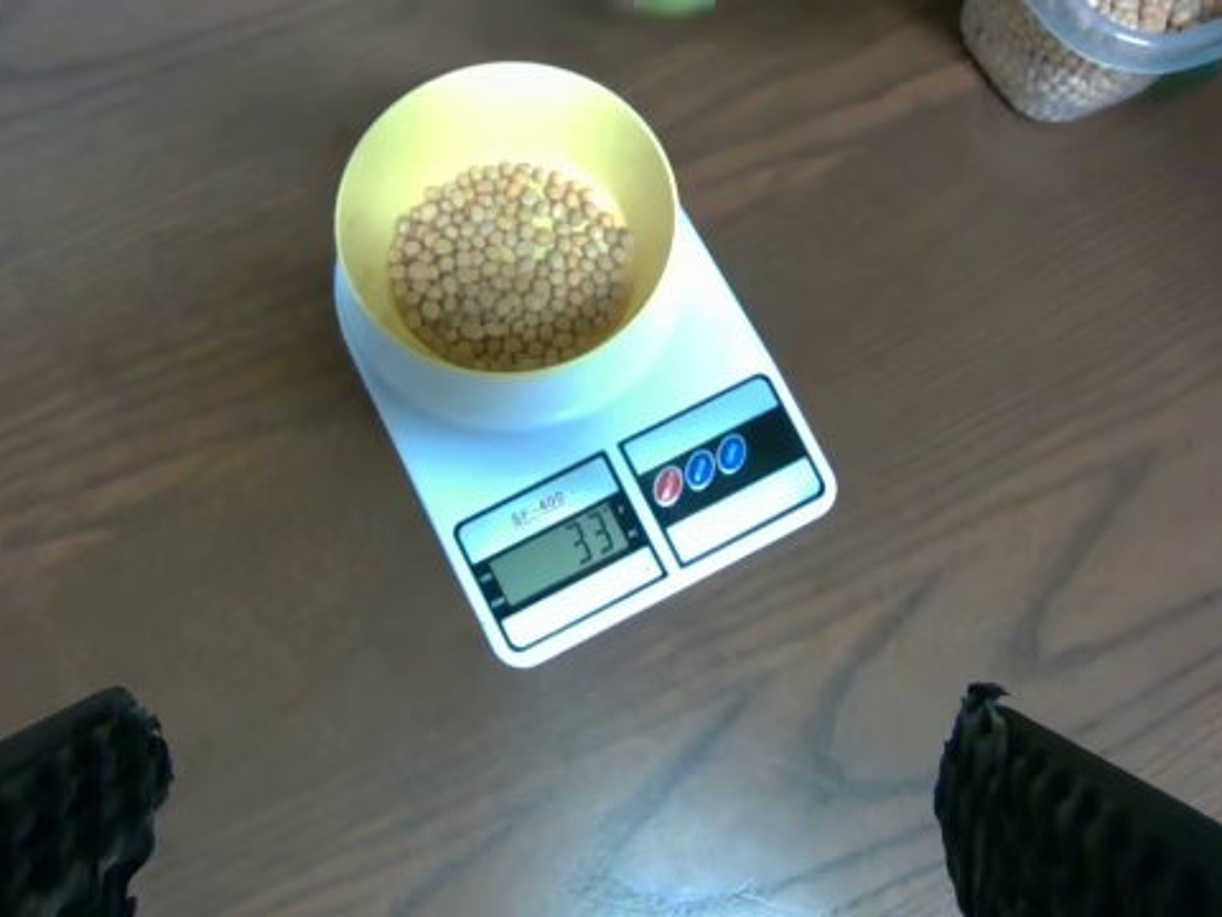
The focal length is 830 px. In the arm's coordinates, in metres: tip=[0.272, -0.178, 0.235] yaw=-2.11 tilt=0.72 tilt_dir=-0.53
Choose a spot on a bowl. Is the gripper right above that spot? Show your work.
Bowl: pixel (500, 92)
Going straight down, the gripper lands at: (558, 701)
Gap right in the picture: about -0.023 m
Gap up in the picture: about 0.217 m
Picture right, in the arm's axes = (cos(yaw), sin(yaw)) = (cos(-2.11), sin(-2.11)) = (-0.513, -0.858)
Picture up, in the arm's axes = (-sin(yaw), cos(yaw)) = (0.858, -0.513)
Move = gap right * picture right + gap up * picture up = -0.023 * (-0.513, -0.858) + 0.217 * (0.858, -0.513) = (0.198, -0.092) m
Goal = tip + move = (0.272, -0.178) + (0.198, -0.092) = (0.470, -0.270) m
Distance to move = sqrt(0.198^2 + (-0.092)^2) = 0.218 m
Lined up (within 0.02 m)? 0.218 >= 0.02, so no
